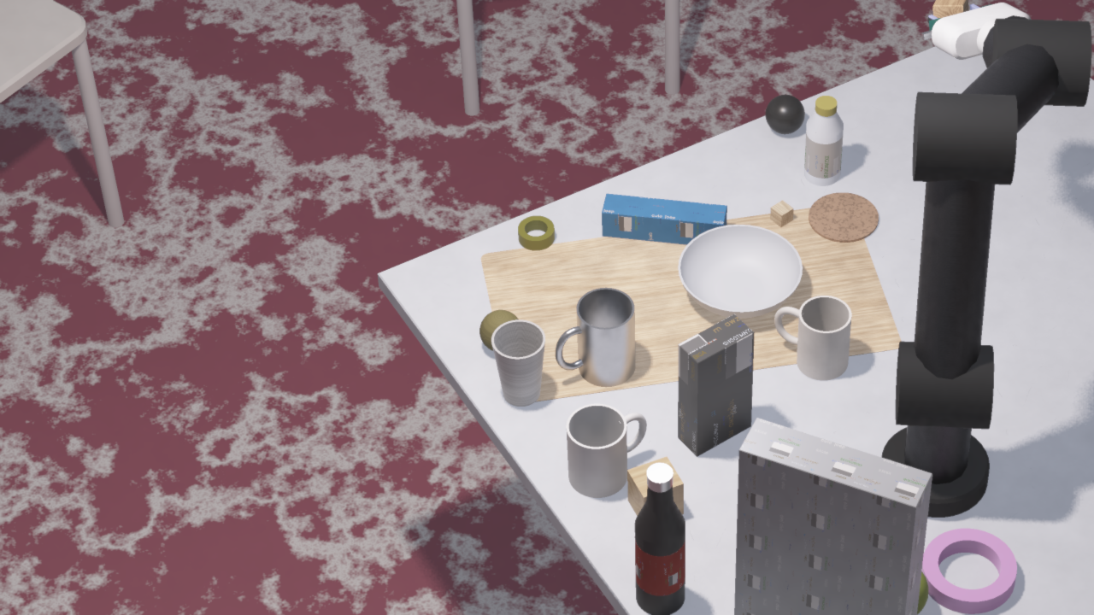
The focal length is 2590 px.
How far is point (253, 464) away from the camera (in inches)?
168.31

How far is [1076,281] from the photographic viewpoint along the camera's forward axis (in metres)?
3.50

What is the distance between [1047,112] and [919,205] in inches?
10.90

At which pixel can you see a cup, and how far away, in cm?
[520, 360], 329.9 cm

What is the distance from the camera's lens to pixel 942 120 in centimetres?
293.4

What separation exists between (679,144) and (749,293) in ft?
4.32

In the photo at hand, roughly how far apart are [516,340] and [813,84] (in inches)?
66.41

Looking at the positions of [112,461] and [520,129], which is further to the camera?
[520,129]

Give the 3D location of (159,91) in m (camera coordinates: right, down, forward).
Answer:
(-0.739, -0.411, 4.940)

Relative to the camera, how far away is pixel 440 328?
3482 mm

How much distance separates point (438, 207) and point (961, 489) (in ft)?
5.55

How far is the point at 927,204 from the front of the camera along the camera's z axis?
3009 mm

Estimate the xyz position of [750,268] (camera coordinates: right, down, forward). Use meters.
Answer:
(0.278, -0.053, 3.533)

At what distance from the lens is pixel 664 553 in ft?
9.99

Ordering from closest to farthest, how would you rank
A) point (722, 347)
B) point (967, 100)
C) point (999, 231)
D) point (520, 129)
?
1. point (967, 100)
2. point (722, 347)
3. point (999, 231)
4. point (520, 129)

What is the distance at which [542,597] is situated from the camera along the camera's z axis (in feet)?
13.32

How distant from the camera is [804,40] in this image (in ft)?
16.34

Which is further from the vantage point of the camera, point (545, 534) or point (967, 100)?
point (545, 534)
